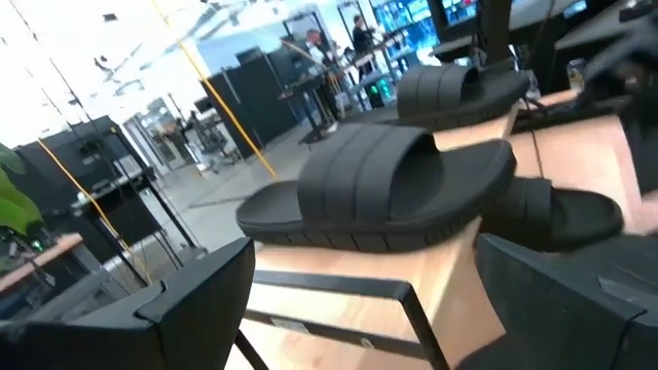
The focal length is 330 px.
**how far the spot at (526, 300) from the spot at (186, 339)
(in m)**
0.078 m

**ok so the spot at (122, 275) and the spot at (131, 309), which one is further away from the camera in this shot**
the spot at (122, 275)

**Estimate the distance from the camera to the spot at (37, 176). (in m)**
2.410 m

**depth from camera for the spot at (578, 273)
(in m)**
0.074 m

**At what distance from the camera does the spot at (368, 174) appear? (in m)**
0.231 m

